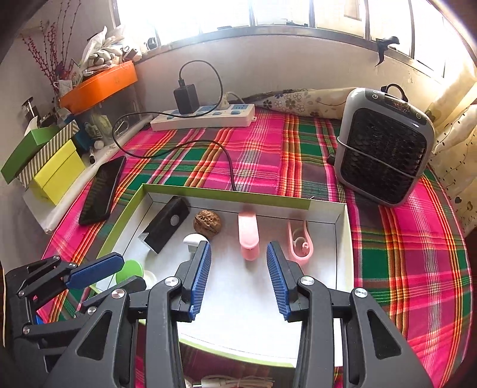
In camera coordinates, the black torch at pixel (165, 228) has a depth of 0.186 meters.
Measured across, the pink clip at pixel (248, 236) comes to 0.018 meters.
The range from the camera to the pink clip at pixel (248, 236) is 0.162 meters.
